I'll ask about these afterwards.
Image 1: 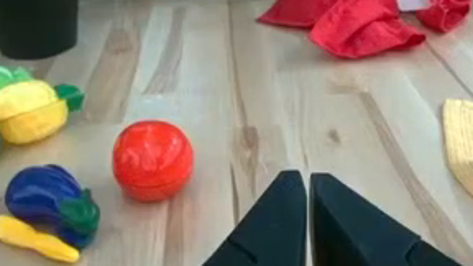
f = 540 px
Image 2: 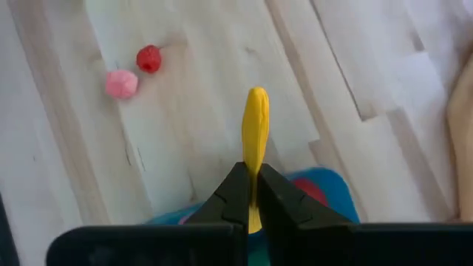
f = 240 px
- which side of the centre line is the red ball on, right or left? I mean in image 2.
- Left.
